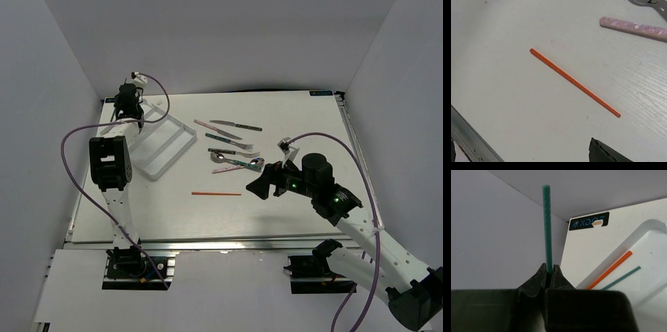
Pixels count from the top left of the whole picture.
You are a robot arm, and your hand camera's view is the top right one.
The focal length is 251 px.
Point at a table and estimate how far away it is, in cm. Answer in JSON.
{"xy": [488, 100], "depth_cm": 45.2}
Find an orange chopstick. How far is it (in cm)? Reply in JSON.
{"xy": [575, 82], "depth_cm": 36.7}
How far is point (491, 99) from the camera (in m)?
0.45
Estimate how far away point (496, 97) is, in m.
0.44
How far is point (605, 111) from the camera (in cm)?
33.9
